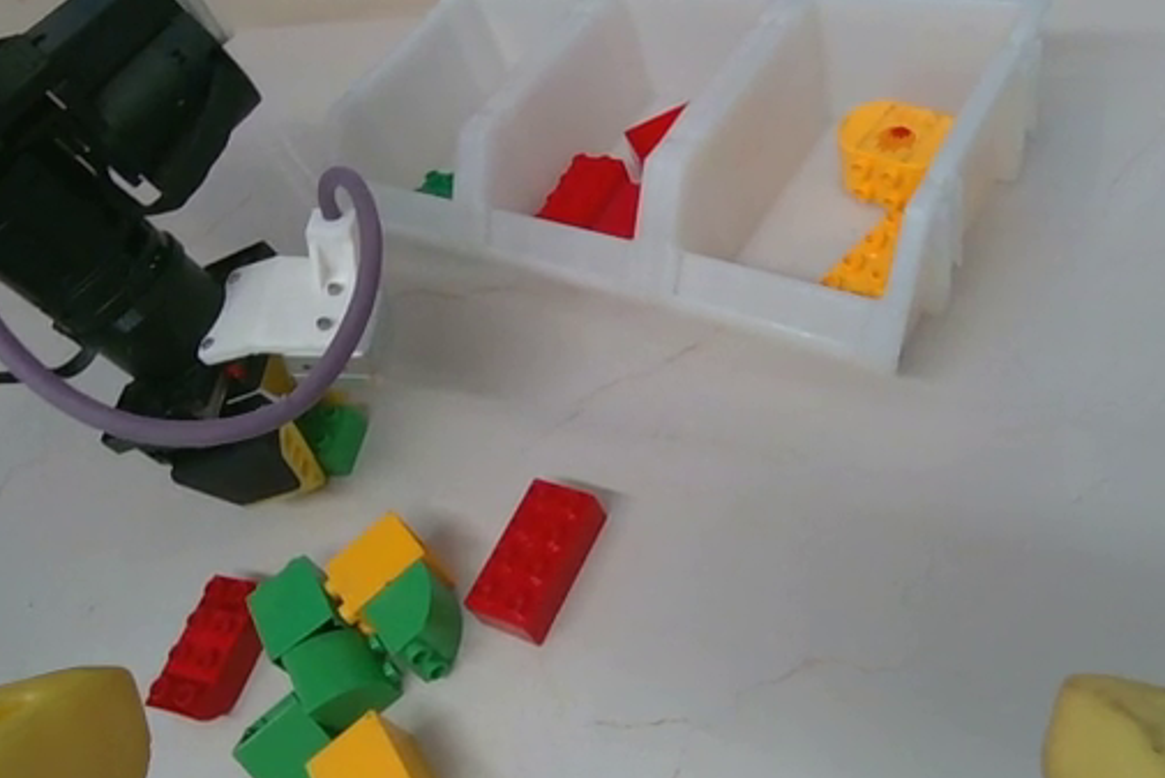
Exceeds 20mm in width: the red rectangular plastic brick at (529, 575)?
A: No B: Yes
B

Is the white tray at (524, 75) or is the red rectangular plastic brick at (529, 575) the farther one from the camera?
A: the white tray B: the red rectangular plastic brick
A

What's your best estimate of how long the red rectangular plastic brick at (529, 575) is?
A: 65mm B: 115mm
A

